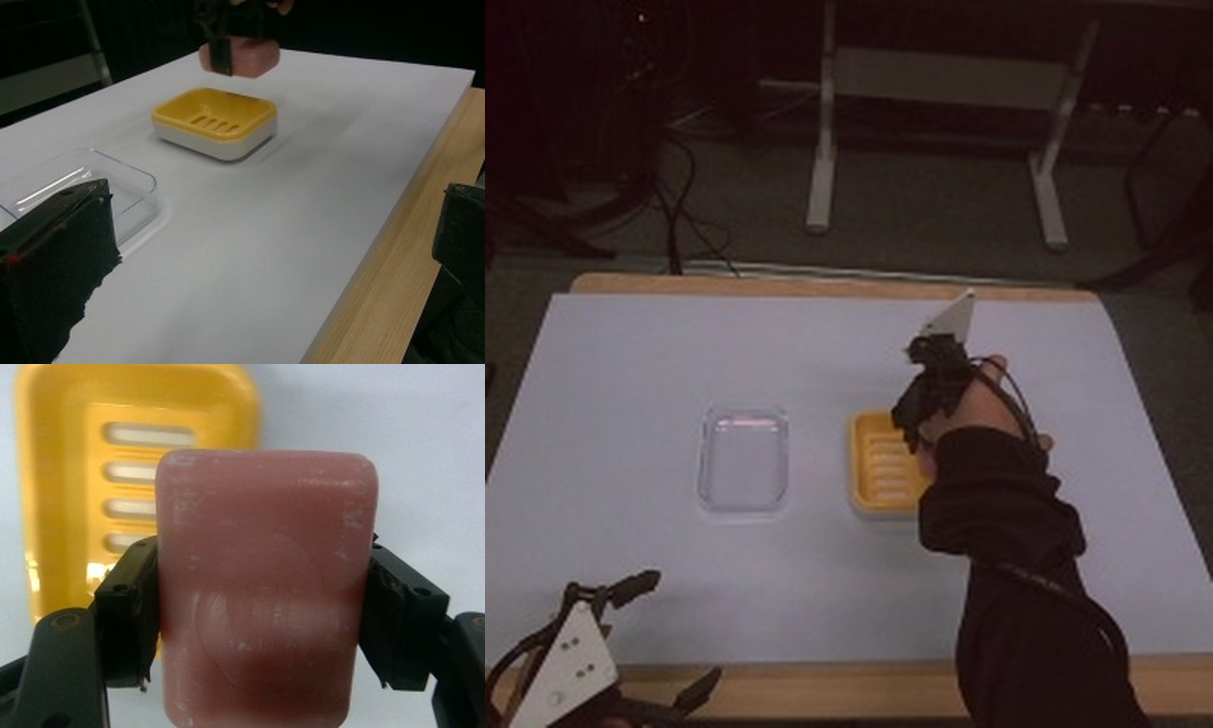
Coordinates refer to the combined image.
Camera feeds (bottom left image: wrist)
1. Which sits closer to the camera, the matte pink soap bar located at [269, 592] or the slotted glossy yellow soap dish located at [135, 432], in this frame? Answer in JSON.
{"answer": "matte pink soap bar"}
2. From the camera, how far is the surface at [440, 657]? [inches] Answer in JSON.
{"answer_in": 2.8}
3. Please report the distance between the lens and the surface at [202, 383]. [inches] Answer in JSON.
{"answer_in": 5.0}
